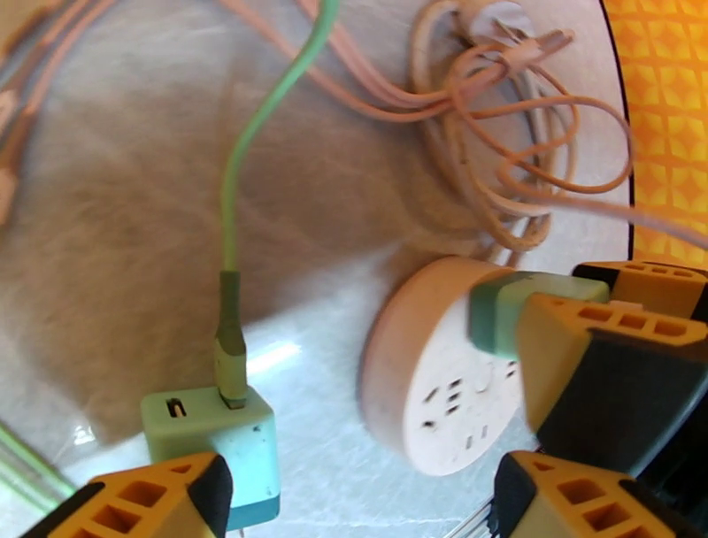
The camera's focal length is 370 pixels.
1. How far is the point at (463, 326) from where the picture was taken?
Around 13.8cm
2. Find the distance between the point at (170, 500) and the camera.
Around 6.1cm
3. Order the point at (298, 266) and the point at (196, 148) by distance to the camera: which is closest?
The point at (196, 148)
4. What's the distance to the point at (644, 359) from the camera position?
Around 6.2cm
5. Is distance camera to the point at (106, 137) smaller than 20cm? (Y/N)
Y
